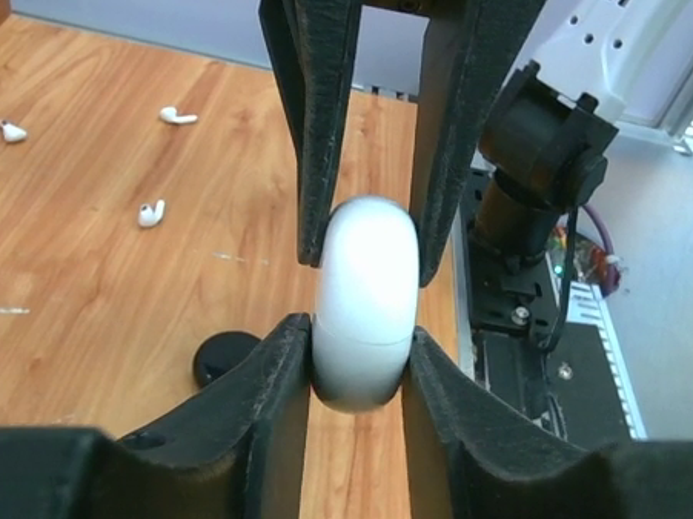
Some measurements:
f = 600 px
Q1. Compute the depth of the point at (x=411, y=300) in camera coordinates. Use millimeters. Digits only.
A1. 121

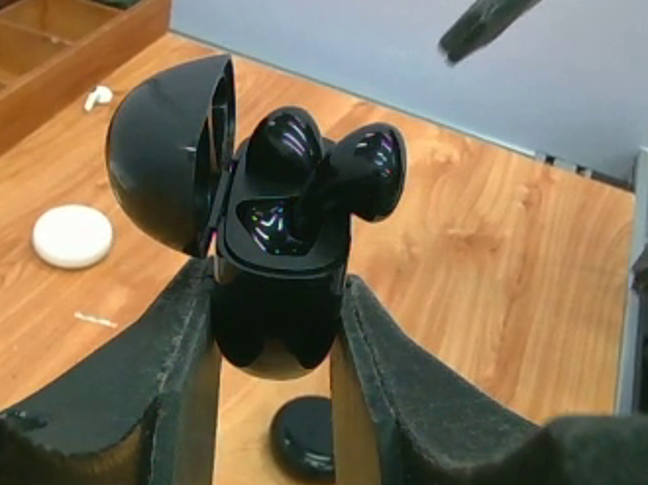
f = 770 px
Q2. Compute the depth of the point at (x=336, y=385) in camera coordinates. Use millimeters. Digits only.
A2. 124

